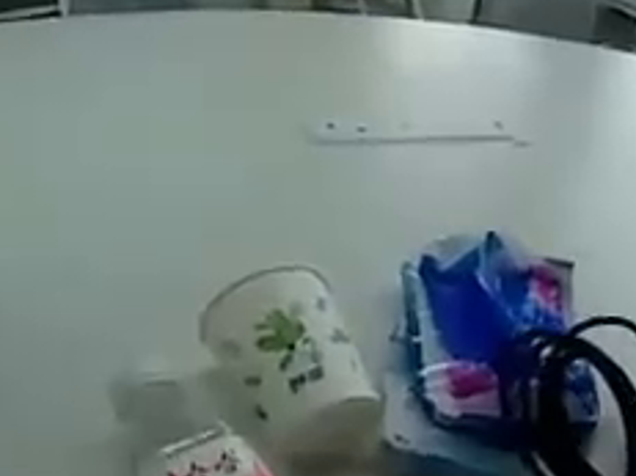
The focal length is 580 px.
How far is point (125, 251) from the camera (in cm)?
38.5
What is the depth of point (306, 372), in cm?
25.2
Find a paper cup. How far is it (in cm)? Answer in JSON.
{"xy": [273, 331], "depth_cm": 26.5}
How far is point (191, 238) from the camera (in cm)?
41.3
